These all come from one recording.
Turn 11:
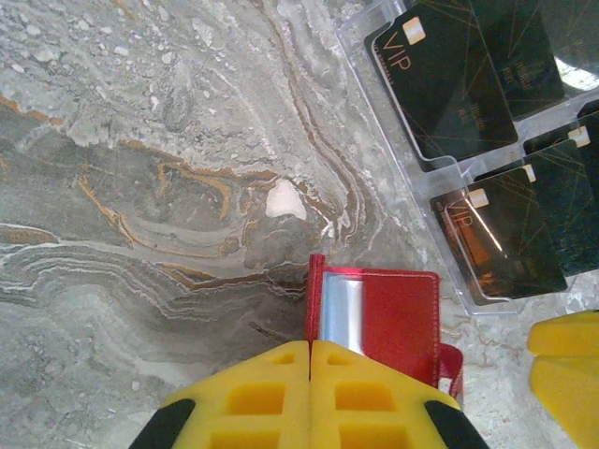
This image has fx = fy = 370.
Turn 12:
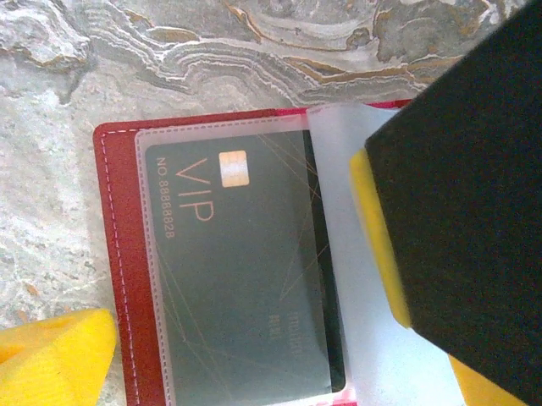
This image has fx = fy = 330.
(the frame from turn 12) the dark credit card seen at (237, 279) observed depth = 10.8 cm
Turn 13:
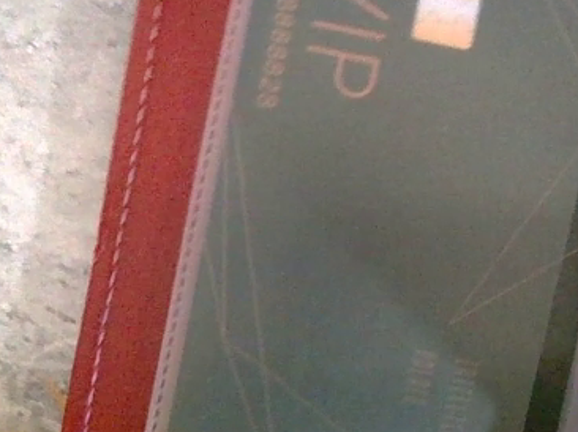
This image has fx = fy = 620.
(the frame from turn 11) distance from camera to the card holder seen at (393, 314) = 18.9 cm
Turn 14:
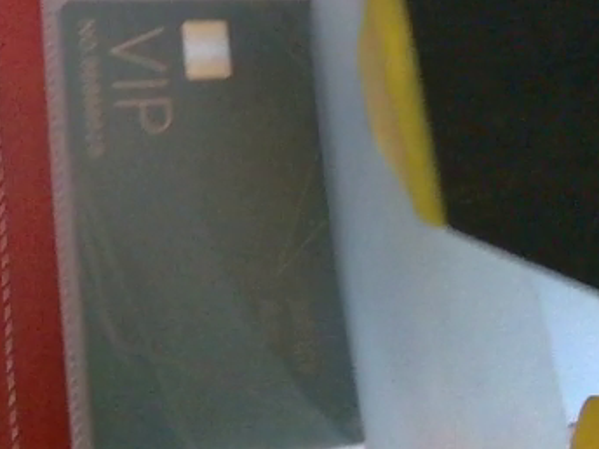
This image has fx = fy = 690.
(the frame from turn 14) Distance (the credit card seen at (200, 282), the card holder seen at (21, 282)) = 3.1 cm
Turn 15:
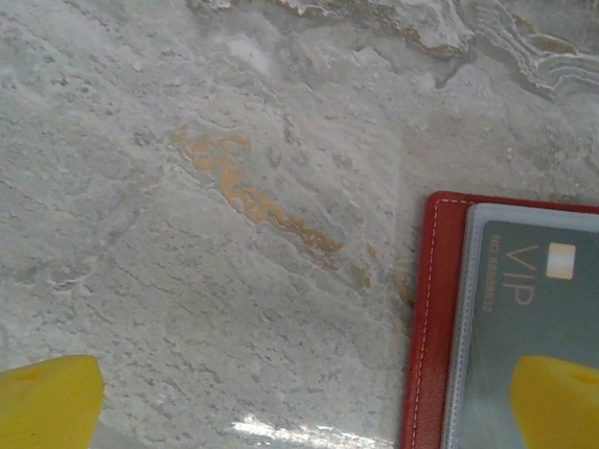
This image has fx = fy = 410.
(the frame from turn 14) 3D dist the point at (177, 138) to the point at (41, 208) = 2.7 cm
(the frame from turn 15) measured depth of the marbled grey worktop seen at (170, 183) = 14.6 cm
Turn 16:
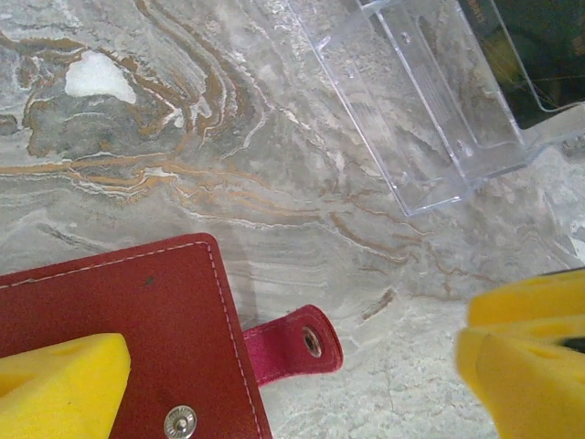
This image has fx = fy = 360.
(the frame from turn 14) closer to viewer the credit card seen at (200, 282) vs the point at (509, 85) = The point at (509, 85)
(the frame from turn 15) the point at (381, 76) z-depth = 14.5 cm
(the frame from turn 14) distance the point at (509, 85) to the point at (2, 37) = 8.8 cm
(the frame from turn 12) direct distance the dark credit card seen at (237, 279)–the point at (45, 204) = 6.8 cm
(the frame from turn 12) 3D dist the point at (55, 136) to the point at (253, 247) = 7.5 cm
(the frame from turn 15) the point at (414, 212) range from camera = 14.3 cm
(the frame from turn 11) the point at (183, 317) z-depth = 13.0 cm
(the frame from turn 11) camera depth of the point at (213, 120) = 14.5 cm
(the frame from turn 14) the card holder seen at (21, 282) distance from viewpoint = 11.5 cm
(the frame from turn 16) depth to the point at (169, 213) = 12.8 cm
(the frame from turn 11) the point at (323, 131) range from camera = 18.1 cm
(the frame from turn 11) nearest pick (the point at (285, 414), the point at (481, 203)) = The point at (285, 414)
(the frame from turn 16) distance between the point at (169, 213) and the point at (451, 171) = 17.1 cm
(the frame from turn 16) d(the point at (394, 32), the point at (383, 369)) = 18.9 cm
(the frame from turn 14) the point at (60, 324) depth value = 11.6 cm
